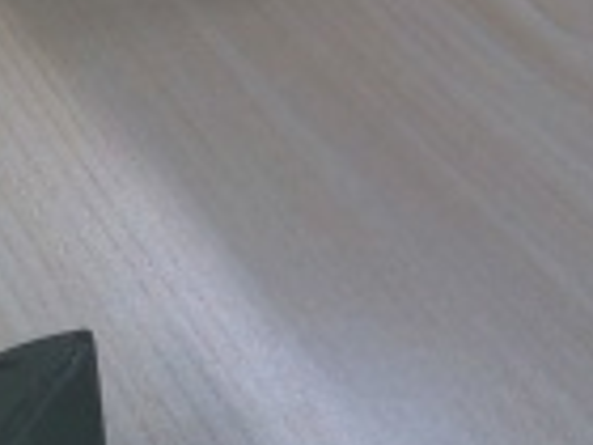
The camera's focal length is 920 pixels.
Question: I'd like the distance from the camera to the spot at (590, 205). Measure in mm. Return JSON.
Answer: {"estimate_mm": 122}

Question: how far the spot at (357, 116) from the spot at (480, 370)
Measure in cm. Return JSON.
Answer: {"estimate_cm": 4}

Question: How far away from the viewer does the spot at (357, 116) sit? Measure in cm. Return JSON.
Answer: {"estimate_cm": 13}

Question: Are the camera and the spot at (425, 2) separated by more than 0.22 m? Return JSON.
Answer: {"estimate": false}

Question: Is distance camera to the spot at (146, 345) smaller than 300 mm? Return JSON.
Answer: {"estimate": true}

